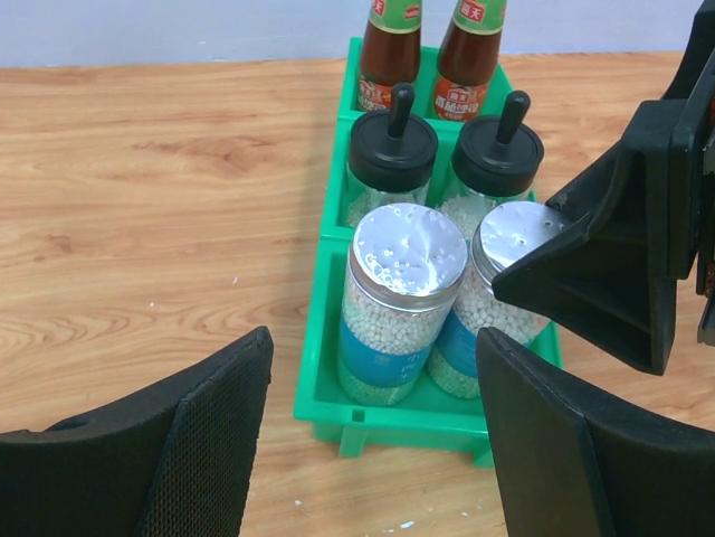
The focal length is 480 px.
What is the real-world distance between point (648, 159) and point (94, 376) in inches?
13.93

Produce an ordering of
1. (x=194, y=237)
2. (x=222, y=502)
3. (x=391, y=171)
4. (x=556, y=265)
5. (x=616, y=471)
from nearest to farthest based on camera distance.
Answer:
(x=616, y=471) < (x=222, y=502) < (x=556, y=265) < (x=391, y=171) < (x=194, y=237)

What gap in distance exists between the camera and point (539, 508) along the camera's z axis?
0.313ft

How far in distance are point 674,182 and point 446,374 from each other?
0.219m

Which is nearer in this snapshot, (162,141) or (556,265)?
(556,265)

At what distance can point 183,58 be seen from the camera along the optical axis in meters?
0.539

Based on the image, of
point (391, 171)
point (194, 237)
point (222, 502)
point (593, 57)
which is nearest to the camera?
point (222, 502)

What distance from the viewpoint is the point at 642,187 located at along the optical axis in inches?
5.41

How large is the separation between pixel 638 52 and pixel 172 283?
25.71 inches

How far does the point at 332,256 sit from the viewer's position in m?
0.316

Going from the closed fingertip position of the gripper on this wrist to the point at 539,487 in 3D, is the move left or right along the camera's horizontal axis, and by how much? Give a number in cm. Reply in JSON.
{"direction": "right", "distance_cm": 3.2}

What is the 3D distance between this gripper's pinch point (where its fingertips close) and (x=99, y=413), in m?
0.082

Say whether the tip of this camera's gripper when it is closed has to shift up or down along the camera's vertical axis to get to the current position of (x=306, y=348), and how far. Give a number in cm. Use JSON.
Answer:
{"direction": "down", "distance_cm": 2.5}

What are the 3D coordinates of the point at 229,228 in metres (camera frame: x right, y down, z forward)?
(-0.110, -0.034, 0.419)

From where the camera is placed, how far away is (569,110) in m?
0.549

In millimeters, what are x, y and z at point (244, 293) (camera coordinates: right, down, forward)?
(-89, 20, 385)

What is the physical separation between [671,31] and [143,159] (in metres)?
0.668

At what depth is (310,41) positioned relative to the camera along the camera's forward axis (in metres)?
0.548

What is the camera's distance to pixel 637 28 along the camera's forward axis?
60.3cm

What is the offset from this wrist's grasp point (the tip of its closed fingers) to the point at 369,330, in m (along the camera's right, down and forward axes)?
(0.001, 0.011, 0.096)

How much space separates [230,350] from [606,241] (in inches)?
5.10

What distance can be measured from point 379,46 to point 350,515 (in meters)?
0.345

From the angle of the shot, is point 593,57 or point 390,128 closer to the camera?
point 390,128

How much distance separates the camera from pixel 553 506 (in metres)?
0.089

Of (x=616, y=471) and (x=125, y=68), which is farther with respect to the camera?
(x=125, y=68)

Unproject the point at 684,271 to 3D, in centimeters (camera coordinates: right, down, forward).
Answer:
(9.8, 0.1, 14.0)

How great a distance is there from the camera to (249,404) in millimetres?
122
